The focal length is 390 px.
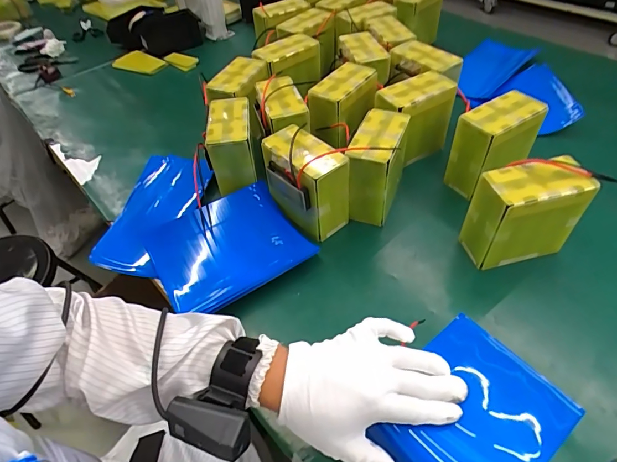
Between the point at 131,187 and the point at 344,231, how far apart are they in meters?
0.440

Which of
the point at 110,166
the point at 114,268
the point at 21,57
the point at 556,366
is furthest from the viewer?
the point at 21,57

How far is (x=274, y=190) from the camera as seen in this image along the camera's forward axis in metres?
0.674

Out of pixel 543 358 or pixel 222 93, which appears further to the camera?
pixel 222 93

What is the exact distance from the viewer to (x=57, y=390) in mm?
336

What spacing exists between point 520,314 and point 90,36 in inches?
57.92

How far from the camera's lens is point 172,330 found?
1.203 feet

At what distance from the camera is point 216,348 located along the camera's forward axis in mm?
352

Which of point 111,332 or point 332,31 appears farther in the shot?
point 332,31

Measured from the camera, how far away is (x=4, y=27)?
1325 mm

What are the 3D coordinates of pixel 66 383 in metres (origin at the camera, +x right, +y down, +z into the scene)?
(-0.197, 0.124, 0.319)

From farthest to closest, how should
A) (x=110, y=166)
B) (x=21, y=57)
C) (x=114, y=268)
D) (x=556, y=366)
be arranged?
(x=21, y=57), (x=110, y=166), (x=114, y=268), (x=556, y=366)

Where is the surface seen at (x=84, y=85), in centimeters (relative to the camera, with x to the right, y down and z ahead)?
(-61.4, -39.9, 107.1)

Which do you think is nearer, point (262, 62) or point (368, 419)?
point (368, 419)

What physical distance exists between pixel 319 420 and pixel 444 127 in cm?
68.2

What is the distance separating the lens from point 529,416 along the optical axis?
336mm

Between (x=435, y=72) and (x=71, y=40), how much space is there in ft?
3.785

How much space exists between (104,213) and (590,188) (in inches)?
31.83

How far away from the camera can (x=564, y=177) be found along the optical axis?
554 millimetres

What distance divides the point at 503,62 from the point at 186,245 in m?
0.870

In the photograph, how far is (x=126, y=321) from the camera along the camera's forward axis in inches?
14.19

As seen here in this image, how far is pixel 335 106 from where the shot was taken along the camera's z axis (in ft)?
2.410

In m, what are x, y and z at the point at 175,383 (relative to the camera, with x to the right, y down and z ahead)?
(-0.116, 0.133, 0.340)
